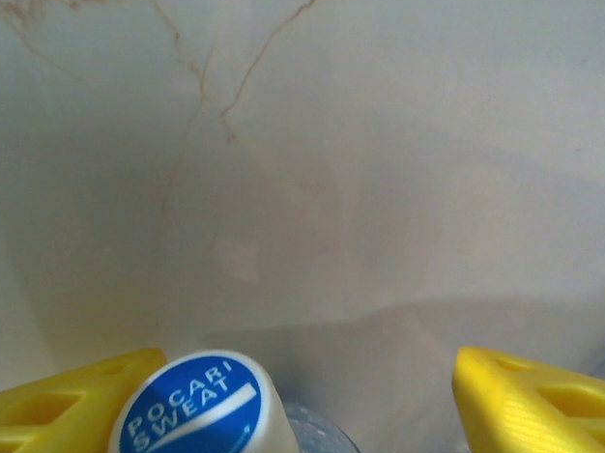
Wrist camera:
Q: Camera-to-spot at pixel 128,91 range (meters)? Number only.
A: 0.068
Q: I'm trying to figure out if the spot at pixel 372,250 or the Pocari bottle at 198,408 is closer to the camera. Which?
A: Pocari bottle at 198,408
Q: Between the spot at pixel 254,17 and the spot at pixel 568,27, how much farther out is the latter (meters)? Number only.
A: 0.030
Q: Is the camera more than 0.4m away from the spot at pixel 573,323? Write 1 for yes and 0 for no.
A: 0
Q: Tell me the distance from the camera to the spot at pixel 25,152. Use meters. Number only.
A: 0.066
Q: Tell me the distance from the viewpoint to the spot at pixel 501,419. Use meters. Number only.
A: 0.068
Q: Distance of the spot at pixel 254,17 relative to the Pocari bottle at 198,408 (meters)? Number only.
A: 0.071
